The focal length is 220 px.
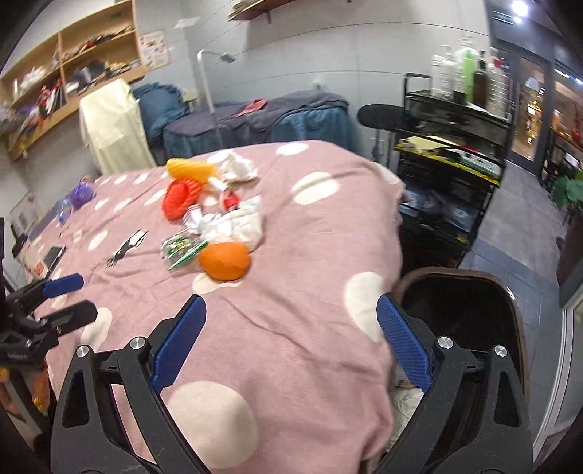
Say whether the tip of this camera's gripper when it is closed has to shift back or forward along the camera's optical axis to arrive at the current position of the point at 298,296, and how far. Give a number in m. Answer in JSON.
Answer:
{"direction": "forward", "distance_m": 0.059}

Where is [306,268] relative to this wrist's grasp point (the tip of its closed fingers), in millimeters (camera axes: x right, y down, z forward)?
(13, -5, 90)

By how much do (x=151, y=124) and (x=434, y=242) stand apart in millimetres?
2498

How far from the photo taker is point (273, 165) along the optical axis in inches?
15.79

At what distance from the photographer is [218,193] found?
36.8cm

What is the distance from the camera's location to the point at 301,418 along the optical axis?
110 mm

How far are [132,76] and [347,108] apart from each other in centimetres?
174.0

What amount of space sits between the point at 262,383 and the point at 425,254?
2.850ft

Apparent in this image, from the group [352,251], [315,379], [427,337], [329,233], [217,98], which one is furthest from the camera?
[217,98]

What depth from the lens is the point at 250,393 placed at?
0.407ft

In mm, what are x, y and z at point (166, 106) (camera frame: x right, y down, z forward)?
(-1377, -1419, 1864)

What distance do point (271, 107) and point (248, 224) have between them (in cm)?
78.4

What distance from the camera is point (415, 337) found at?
0.073 m

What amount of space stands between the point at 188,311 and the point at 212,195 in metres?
0.323

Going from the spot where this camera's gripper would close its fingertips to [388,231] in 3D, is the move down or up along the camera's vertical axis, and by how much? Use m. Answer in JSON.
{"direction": "up", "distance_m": 0.043}

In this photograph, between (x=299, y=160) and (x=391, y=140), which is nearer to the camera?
(x=299, y=160)

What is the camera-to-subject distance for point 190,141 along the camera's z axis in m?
1.309

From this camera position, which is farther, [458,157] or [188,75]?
[188,75]

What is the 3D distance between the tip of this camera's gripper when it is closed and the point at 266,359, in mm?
60

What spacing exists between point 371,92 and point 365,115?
22.8 cm

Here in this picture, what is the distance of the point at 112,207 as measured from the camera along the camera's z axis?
547 mm

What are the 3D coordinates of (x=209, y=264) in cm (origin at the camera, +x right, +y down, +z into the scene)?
(-10.6, 3.6, 27.1)

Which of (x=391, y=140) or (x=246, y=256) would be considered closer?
(x=246, y=256)

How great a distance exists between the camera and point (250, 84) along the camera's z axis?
5.386ft

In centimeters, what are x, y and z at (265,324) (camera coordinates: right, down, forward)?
(-2.2, 7.2, 17.2)

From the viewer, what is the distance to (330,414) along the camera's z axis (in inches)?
4.41

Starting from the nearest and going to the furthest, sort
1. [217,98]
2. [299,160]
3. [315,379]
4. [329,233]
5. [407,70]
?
[315,379] < [329,233] < [299,160] < [407,70] < [217,98]
